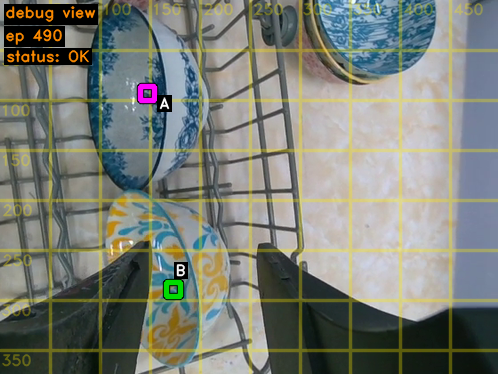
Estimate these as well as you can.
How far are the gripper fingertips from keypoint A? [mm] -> 177
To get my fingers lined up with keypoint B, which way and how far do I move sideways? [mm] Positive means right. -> -29
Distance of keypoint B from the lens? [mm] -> 287
